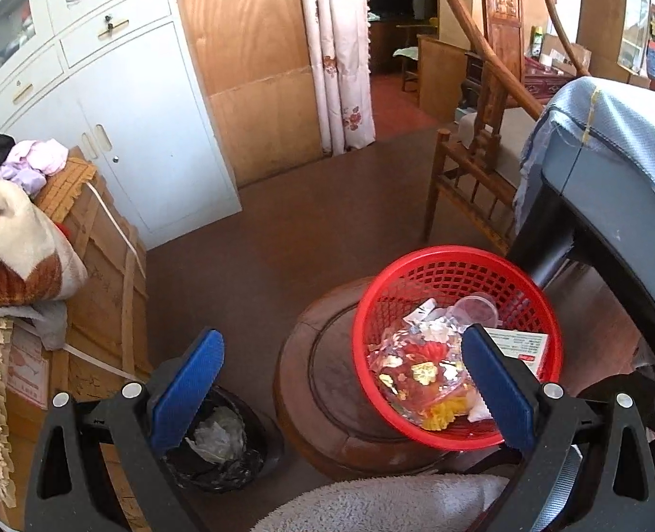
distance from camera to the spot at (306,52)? 1143 millimetres
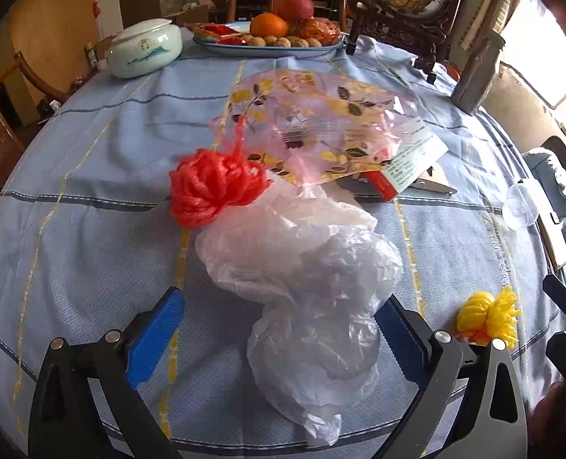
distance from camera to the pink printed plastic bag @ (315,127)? 95 millimetres
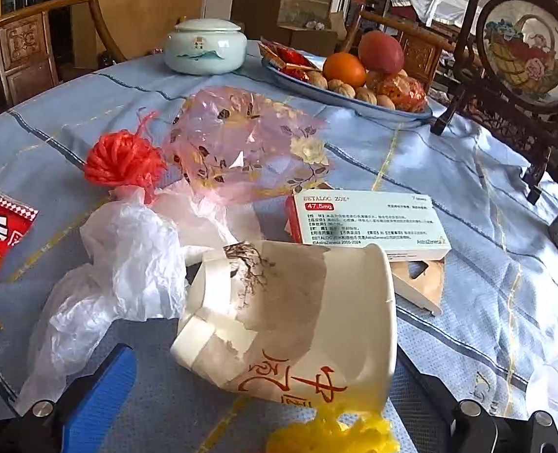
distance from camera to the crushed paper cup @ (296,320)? 111 millimetres
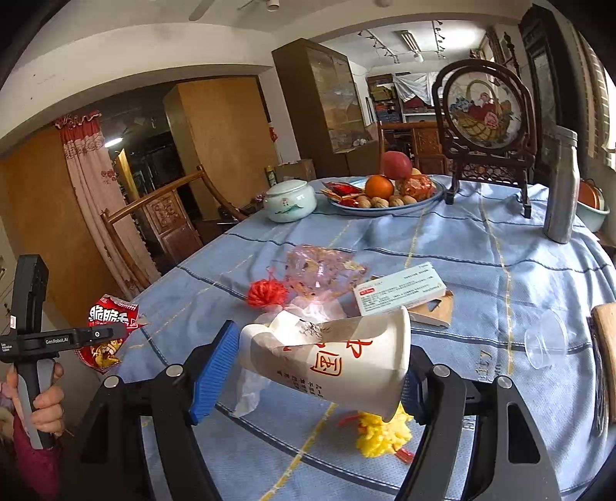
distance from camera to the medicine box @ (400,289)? 253 millimetres
